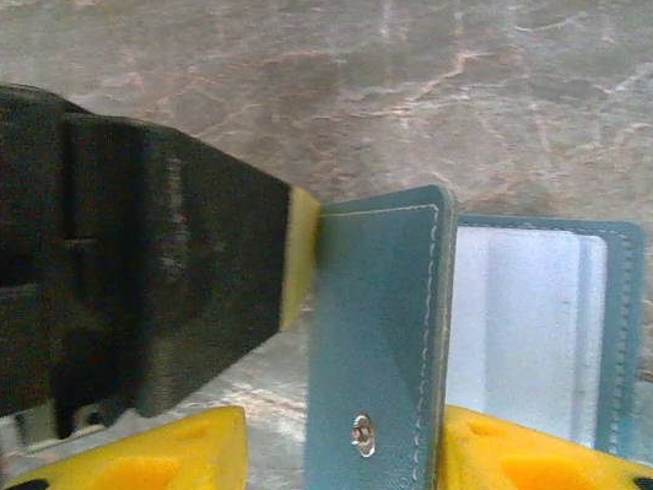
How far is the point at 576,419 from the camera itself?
0.13 m

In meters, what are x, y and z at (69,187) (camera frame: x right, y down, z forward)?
(-0.041, -0.009, 0.076)

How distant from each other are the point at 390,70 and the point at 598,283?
0.09 meters

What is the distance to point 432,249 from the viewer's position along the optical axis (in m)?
0.09

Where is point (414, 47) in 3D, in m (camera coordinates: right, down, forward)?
(0.026, -0.059, 0.142)

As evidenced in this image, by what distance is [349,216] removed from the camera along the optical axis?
0.386ft

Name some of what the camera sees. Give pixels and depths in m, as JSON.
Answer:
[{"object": "card holder", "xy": [379, 326], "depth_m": 0.098}, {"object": "shiny metal snap", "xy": [363, 436], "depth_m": 0.100}]

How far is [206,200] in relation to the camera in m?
0.09

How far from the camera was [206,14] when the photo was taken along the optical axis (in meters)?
0.17

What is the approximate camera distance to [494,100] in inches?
5.33

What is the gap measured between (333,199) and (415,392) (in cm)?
7.8

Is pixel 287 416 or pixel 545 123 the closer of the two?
pixel 545 123

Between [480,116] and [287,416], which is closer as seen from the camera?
[480,116]

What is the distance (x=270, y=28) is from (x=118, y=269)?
0.350 feet

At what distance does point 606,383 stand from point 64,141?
0.14m

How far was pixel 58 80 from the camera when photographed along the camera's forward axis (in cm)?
18.7

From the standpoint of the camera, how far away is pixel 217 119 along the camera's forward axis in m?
0.16

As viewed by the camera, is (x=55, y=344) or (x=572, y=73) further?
(x=572, y=73)
